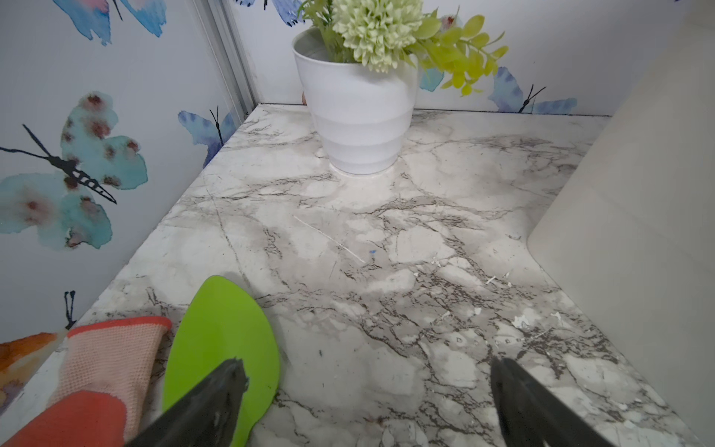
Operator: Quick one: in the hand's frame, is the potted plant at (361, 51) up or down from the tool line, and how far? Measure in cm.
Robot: 11.2 cm up
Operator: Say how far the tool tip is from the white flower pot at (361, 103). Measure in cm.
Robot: approximately 19.5 cm
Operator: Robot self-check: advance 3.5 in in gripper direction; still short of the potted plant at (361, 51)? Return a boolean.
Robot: true
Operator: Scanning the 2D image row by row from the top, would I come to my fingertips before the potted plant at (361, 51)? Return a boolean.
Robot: false
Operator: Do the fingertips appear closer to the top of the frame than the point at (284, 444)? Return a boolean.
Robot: true
